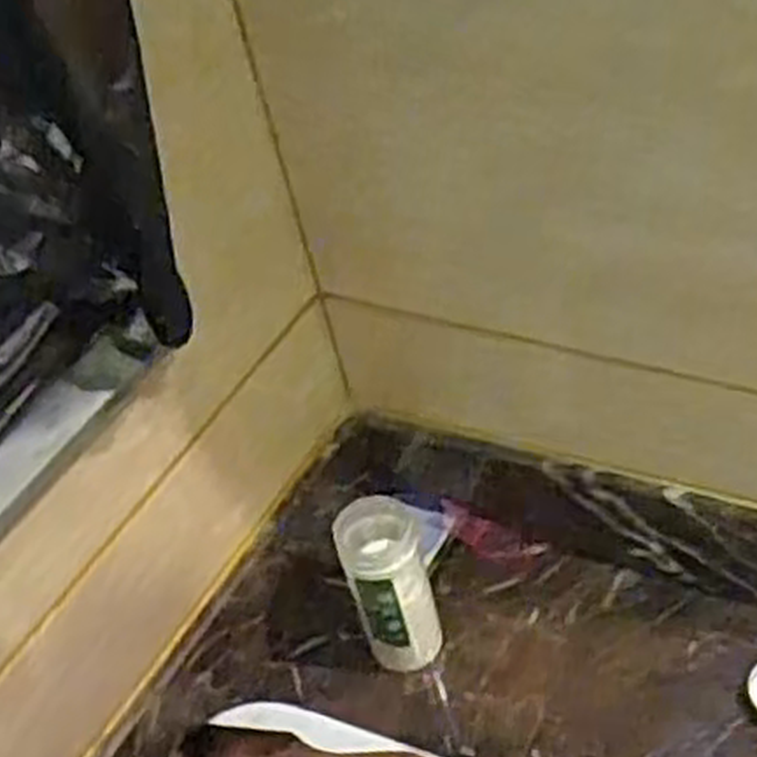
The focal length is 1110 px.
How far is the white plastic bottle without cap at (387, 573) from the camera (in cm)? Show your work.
Edge pixels: (367, 496), (412, 673)
Physical size ≈ 13.9 cm
Apparent size = √((412 − 367)² + (673 − 496)²) = 183 px
Depth = focal length × physical size ÷ apparent size = 1110 × 13.9 ÷ 183 = 84.3 cm
